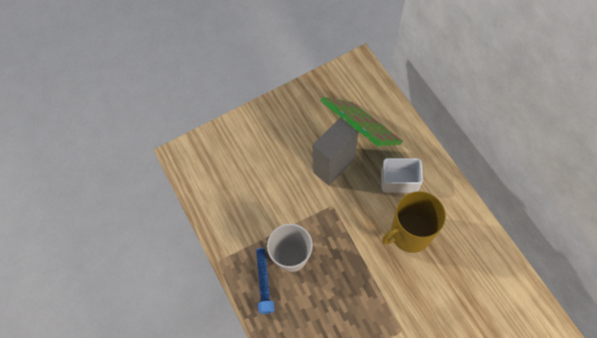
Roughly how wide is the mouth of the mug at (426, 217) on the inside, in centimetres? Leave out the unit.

8.7

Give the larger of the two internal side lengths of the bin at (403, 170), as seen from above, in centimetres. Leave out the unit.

7.3

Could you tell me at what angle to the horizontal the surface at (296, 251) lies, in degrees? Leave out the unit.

0

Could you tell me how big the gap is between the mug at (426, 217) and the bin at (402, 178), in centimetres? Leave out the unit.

4.4

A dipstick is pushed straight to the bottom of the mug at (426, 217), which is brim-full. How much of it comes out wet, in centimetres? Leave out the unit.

11.9

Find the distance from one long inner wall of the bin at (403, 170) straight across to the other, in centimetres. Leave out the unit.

5.0

